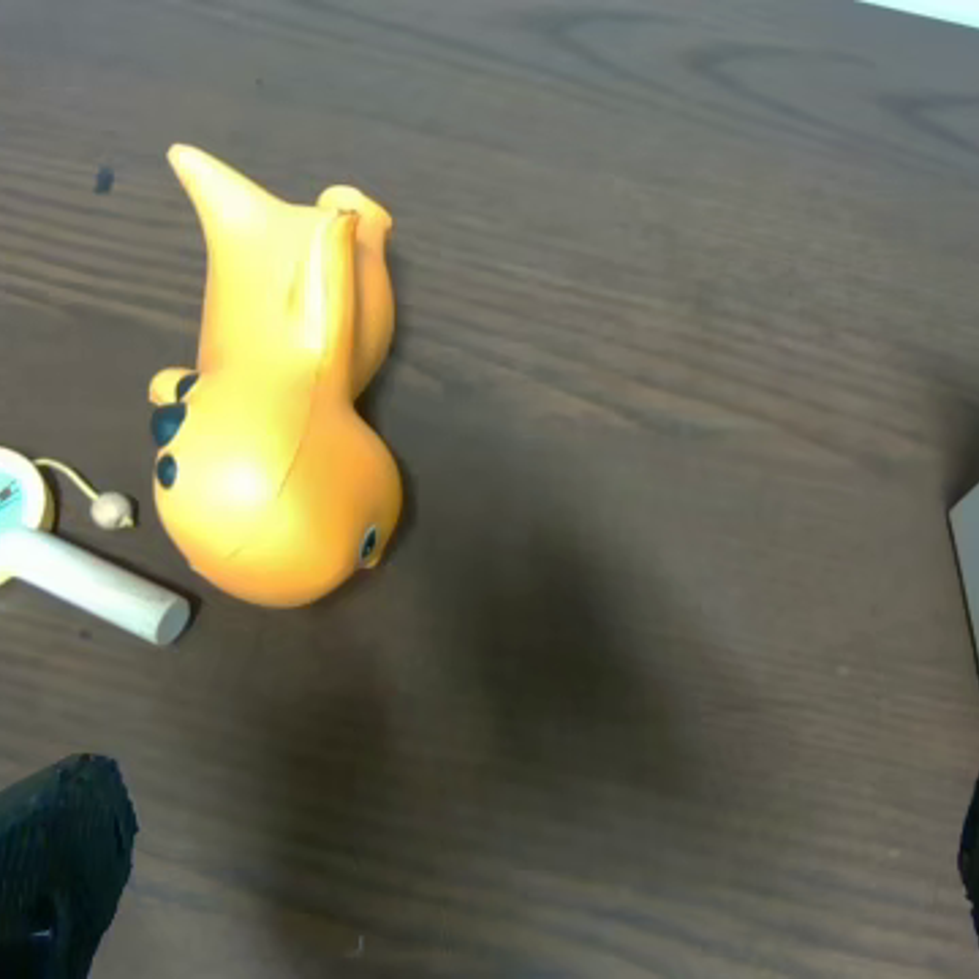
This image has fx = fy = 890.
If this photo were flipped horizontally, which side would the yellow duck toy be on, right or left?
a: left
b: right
b
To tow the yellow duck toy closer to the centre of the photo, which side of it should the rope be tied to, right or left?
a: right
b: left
a
